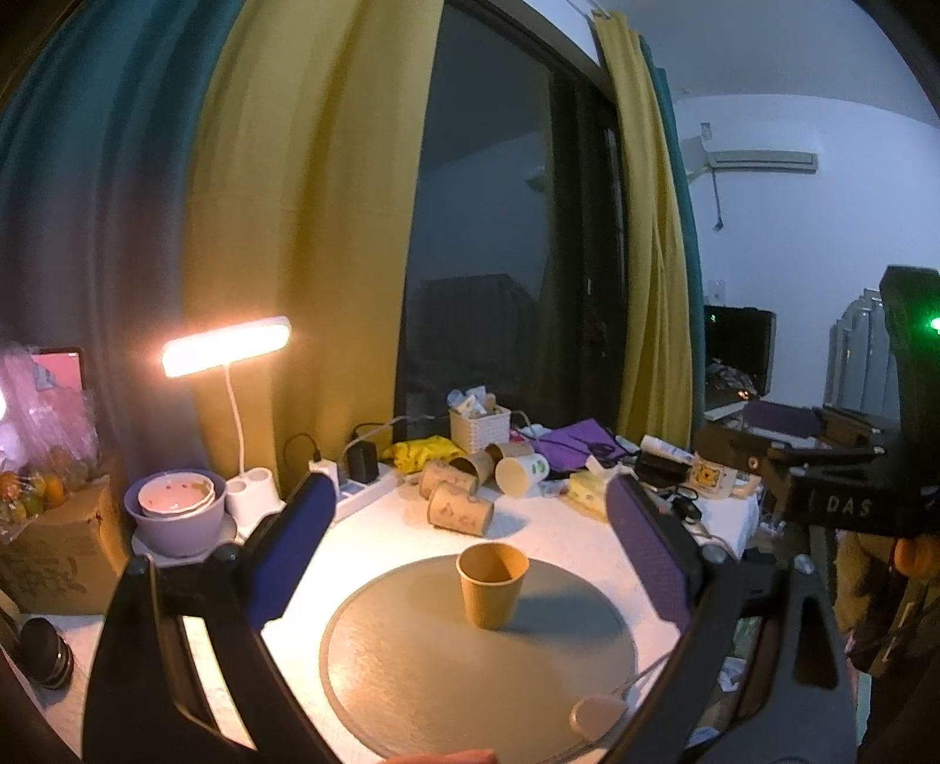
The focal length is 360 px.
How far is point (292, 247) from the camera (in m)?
0.510
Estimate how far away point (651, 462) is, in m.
0.649
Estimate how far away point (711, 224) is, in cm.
172.5
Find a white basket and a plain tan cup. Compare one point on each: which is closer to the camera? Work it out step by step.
White basket: pixel (471, 434), depth ≈ 69.7 cm
Plain tan cup: pixel (491, 569), depth ≈ 35.3 cm
Comparison: 35.3 < 69.7
Closer to the camera: plain tan cup
